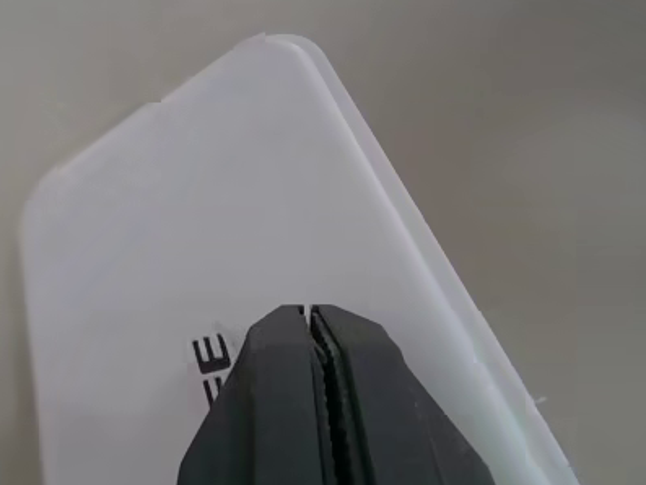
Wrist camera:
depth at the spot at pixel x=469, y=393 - 9.3 cm.
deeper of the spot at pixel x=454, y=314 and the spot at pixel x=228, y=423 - The spot at pixel x=454, y=314.
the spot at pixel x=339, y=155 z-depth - 12.1 cm.
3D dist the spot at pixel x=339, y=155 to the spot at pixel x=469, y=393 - 5.1 cm.
